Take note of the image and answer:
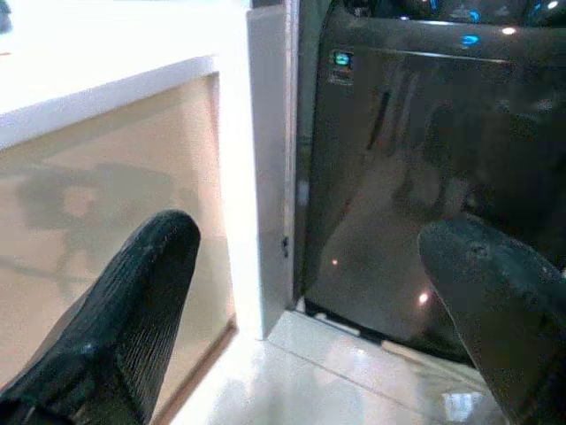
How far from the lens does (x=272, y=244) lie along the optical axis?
84.5cm

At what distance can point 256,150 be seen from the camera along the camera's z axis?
66.9 cm

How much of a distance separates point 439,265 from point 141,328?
0.072m

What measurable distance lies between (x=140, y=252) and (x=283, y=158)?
693mm

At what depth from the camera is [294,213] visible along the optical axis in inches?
33.60

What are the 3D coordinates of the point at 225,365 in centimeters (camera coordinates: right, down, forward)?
(-15.8, 42.7, 96.9)

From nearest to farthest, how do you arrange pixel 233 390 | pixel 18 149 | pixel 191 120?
pixel 18 149 → pixel 191 120 → pixel 233 390

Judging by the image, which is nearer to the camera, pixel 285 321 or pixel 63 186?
pixel 63 186

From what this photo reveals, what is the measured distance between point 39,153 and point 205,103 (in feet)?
0.916

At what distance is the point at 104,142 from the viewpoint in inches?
18.69

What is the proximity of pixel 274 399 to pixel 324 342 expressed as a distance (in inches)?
8.20

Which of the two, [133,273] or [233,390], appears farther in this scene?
[233,390]

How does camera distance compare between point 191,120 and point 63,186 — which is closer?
point 63,186

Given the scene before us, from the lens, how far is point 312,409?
2.865ft

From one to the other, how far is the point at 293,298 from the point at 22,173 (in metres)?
0.765

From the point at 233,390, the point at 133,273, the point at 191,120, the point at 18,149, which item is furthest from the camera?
the point at 233,390

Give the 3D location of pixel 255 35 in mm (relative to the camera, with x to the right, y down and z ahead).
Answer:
(-45, -272, 567)

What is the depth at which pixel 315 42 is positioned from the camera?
0.646m

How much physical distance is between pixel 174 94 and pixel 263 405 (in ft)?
2.474

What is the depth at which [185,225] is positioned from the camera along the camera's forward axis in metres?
0.093

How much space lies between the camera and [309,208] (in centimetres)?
84.6

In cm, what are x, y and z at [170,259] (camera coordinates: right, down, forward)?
(-2.6, 1.2, 8.1)

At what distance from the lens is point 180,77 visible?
540 millimetres
